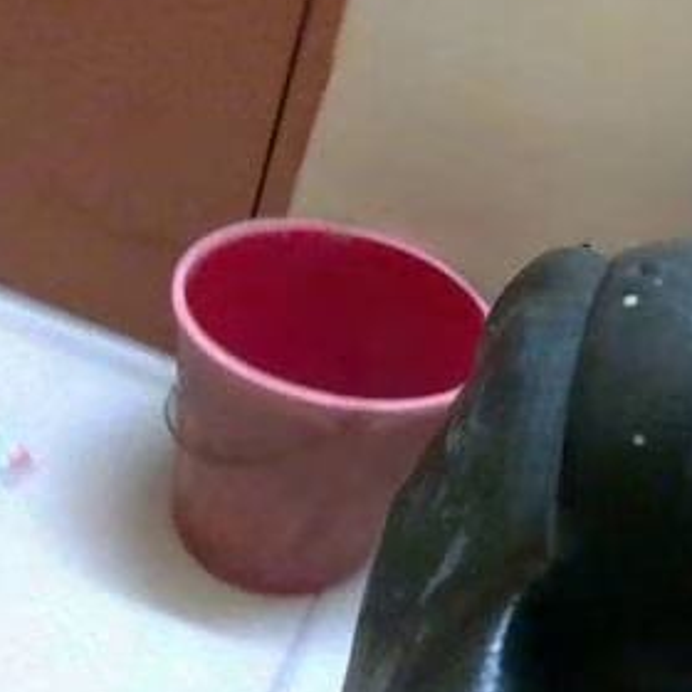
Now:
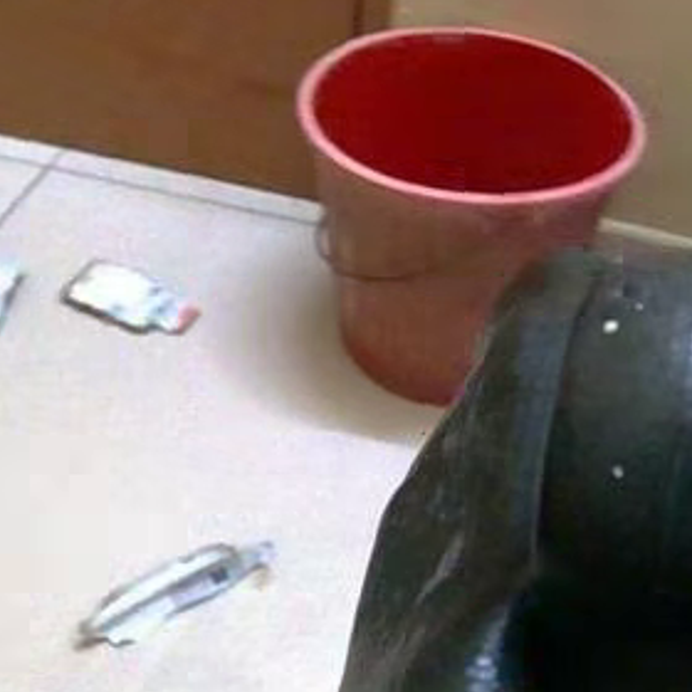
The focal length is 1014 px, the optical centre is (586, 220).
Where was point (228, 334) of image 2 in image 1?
[56, 489]
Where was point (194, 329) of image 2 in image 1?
[21, 478]
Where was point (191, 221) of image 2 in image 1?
[49, 363]
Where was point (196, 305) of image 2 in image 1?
[30, 451]
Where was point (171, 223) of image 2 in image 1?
[28, 363]
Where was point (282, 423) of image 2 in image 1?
[87, 589]
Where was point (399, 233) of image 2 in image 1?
[243, 418]
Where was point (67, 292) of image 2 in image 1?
out of view
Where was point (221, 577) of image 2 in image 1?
out of view
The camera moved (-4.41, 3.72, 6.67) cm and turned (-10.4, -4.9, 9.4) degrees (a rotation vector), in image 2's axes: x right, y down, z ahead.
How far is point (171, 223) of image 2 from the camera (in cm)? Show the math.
Match in image 1: (28, 363)
Lens distortion: small
With the camera's turn undone = (28, 363) rotated by (10.4, 4.9, -9.4) degrees = (158, 254)
Parallax in y = 254 − 223 = 31 px
Pixels from centre = 254 − 220 = 34 px
Depth = (focal length × move down − pixels from centre × move ahead) / parallax = (1014 × 3.72 − 34 × 6.67) / 31 = (3772.08 − 226.78) / 31 = 3545.3 / 31 = 114.4 cm
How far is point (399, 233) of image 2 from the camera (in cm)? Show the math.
Match in image 1: (243, 418)
Lens distortion: small
With the camera's turn undone = (243, 418) rotated by (10.4, 4.9, -9.4) degrees = (364, 273)
Parallax in y = 273 − 233 = 40 px
Pixels from centre = 273 − 220 = 53 px
Depth = (focal length × move down − pixels from centre × move ahead) / parallax = (1014 × 3.72 − 53 × 6.67) / 40 = (3772.08 − 353.51) / 40 = 3418.57 / 40 = 85.5 cm
